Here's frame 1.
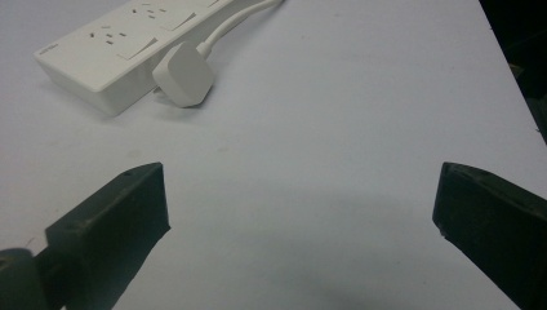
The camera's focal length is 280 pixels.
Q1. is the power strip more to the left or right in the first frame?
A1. left

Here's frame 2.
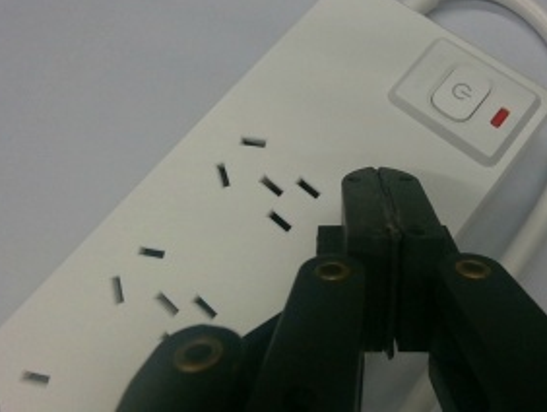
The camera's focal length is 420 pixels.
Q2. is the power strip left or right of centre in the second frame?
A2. right

